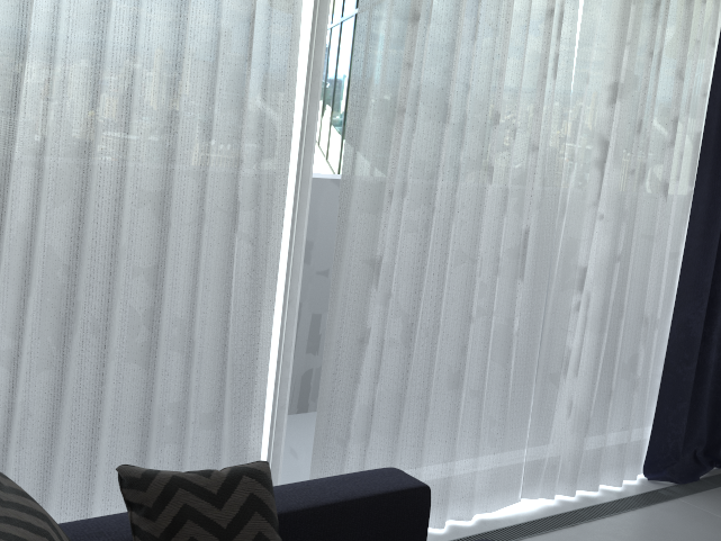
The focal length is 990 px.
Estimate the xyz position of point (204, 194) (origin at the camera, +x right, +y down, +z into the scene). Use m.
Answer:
(-0.48, -0.24, 3.04)

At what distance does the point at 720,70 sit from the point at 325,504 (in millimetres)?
2919

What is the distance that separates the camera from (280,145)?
126 inches

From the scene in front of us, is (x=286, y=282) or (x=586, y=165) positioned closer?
(x=286, y=282)

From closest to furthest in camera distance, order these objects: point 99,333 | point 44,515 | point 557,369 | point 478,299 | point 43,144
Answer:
point 44,515
point 43,144
point 99,333
point 478,299
point 557,369

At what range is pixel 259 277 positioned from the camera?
3.24 metres

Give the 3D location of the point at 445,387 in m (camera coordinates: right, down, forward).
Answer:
(0.33, 0.44, 3.82)

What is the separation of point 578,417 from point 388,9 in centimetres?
202

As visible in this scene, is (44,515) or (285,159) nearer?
(44,515)

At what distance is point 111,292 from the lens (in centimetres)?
291

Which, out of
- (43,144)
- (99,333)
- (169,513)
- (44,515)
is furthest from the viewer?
(99,333)

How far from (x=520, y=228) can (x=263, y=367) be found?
1191 millimetres

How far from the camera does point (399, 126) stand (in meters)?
3.34

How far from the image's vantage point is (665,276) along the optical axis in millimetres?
4550

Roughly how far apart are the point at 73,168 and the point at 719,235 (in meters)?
3.15

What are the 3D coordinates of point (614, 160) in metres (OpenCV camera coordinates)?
(1.09, -0.47, 4.23)

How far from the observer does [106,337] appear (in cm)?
293

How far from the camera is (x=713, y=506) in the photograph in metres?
4.51

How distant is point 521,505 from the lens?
4.26 m

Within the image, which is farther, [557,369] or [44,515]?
[557,369]

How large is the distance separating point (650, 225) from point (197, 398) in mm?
2258

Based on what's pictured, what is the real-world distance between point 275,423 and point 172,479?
1103 millimetres

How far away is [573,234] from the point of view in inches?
162
